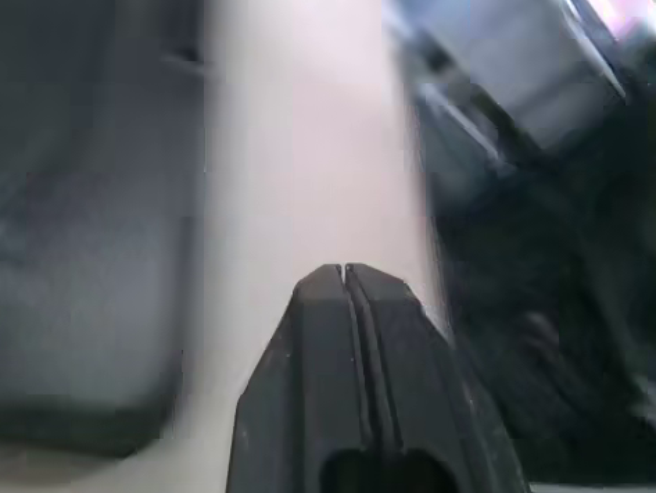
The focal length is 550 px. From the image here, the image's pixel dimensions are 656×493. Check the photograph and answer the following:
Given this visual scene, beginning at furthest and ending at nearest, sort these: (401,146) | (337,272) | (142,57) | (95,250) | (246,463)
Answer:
(401,146) → (142,57) → (95,250) → (337,272) → (246,463)

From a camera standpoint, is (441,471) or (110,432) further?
(110,432)

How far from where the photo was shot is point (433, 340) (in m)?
0.069

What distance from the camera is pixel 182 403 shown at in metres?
0.107

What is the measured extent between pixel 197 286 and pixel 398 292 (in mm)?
58

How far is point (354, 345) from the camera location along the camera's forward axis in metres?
0.067

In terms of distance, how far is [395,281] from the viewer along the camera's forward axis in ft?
0.268

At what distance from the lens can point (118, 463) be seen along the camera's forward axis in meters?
0.096

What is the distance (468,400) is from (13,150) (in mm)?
94

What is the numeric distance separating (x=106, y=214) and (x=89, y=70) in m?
0.038

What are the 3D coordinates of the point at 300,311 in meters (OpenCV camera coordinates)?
(-0.004, 0.009, 0.073)

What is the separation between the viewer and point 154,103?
13.4 centimetres

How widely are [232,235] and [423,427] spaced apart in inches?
3.37

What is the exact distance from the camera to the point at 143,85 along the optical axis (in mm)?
133

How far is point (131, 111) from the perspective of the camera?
12.7 cm

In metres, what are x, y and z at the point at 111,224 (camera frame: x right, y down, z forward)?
(-0.045, -0.005, 0.111)

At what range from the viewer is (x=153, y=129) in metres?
0.130

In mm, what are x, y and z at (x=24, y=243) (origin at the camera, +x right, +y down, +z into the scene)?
(-56, -1, 97)

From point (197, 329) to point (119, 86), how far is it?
0.062 meters

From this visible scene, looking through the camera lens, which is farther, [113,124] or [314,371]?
[113,124]

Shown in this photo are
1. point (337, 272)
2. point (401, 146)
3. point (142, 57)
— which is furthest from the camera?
point (401, 146)

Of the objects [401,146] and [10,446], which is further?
[401,146]
